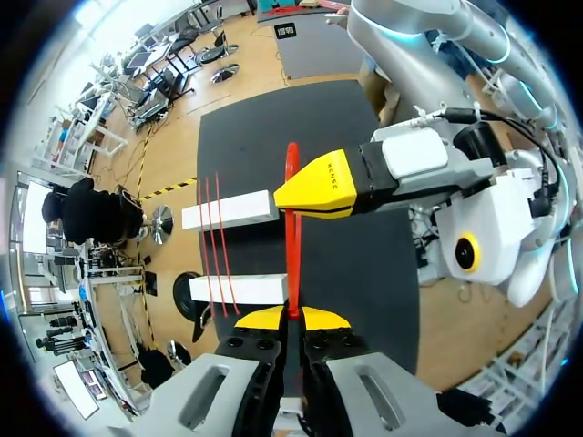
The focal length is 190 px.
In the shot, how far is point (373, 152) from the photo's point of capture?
0.09m

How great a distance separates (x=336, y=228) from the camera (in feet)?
1.82

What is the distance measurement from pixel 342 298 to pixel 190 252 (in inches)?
54.85

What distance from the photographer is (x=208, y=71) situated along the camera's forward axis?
1.76m

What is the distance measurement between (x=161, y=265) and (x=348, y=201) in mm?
1967

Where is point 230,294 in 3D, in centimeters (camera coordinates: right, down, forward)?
(-17.0, 18.2, 46.2)

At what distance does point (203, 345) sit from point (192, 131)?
82.36 inches

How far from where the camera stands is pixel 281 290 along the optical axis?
17.57 inches

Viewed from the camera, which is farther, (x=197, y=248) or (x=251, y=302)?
(x=197, y=248)

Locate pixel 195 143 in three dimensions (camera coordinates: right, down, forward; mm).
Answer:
(-985, -803, 1587)

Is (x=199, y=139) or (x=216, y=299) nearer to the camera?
(x=216, y=299)

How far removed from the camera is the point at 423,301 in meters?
1.16

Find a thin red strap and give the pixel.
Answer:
(291, 232)

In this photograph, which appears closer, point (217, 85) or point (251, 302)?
point (251, 302)

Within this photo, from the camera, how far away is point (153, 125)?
1777 millimetres

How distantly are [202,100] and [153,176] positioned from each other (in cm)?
101.2

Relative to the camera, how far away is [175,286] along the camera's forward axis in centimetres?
99.5

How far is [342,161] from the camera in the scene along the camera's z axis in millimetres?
92

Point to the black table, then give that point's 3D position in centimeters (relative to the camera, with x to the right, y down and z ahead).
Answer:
(364,264), at (20.2, 11.5, 53.2)
